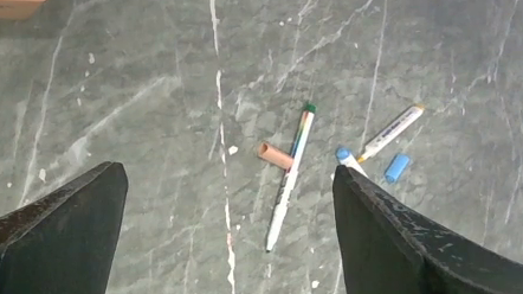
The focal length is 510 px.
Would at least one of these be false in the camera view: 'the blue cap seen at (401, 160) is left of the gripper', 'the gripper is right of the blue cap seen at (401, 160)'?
yes
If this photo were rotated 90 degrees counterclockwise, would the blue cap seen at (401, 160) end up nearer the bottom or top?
top
